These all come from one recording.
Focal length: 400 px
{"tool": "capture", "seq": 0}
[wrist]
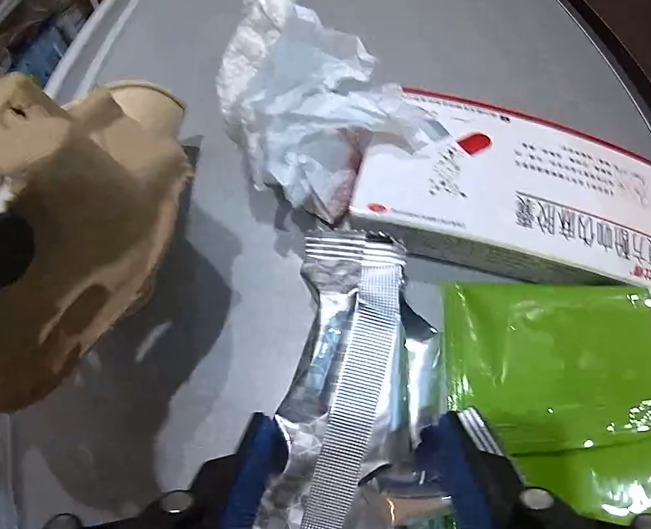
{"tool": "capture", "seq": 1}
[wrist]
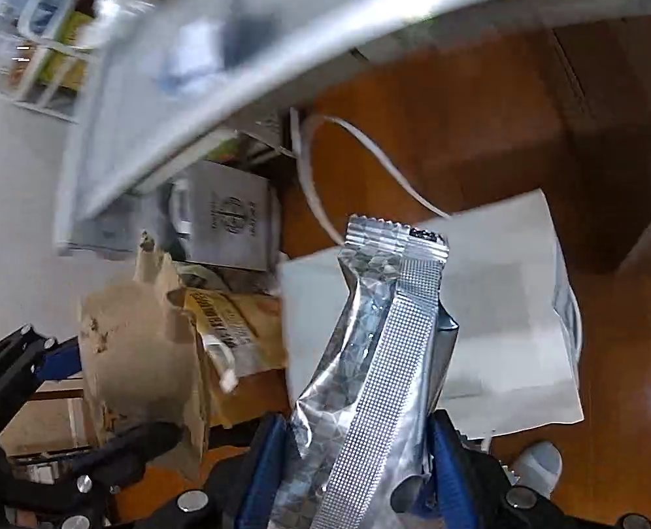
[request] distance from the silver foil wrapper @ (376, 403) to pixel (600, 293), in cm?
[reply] Approximately 73.9cm.
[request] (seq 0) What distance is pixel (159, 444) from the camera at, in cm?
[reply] Approximately 12.5cm.
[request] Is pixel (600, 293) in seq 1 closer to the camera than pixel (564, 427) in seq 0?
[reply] No.
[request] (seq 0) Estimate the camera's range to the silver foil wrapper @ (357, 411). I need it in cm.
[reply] Approximately 10.4cm.
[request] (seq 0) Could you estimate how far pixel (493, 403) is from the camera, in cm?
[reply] Approximately 11.0cm.
